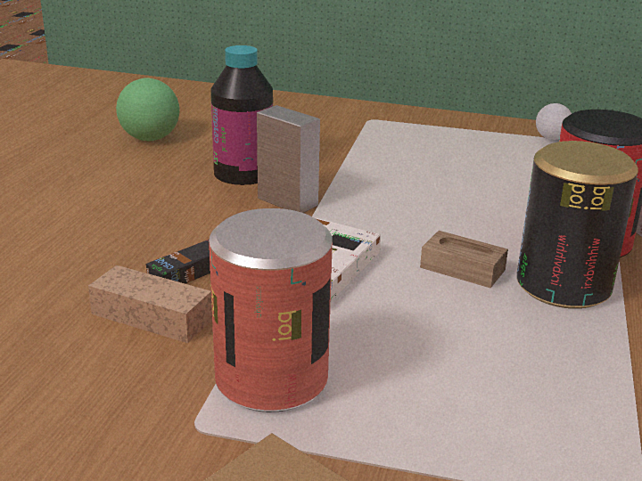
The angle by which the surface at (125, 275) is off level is 0°.
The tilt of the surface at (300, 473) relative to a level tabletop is 0°.
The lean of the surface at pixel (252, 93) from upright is 33°.
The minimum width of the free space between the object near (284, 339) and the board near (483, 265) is 6 inches.
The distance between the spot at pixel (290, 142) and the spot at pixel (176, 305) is 9 inches.
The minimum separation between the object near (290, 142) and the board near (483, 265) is 5 inches.
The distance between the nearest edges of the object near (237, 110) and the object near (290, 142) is 1 inch.
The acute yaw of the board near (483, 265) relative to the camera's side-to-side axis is 30°.
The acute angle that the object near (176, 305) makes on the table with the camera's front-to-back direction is 66°.
